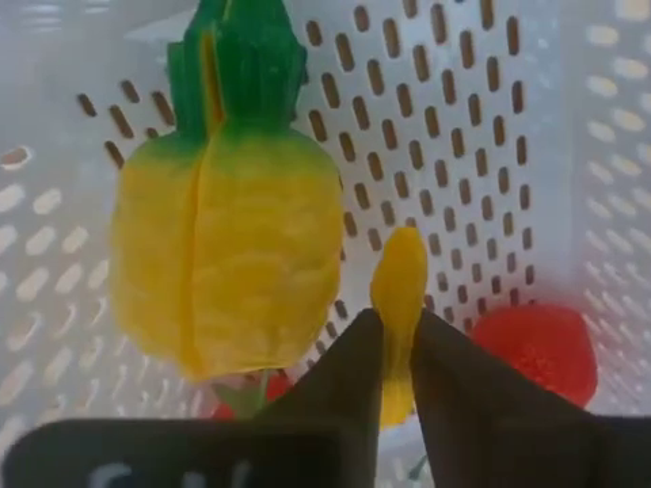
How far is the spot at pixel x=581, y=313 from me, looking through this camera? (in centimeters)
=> ~13.3 cm
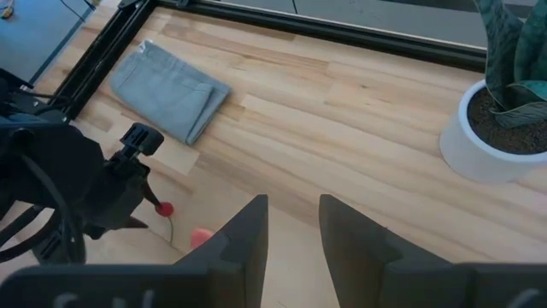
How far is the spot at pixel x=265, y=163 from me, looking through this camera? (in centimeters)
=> ~39.8 cm
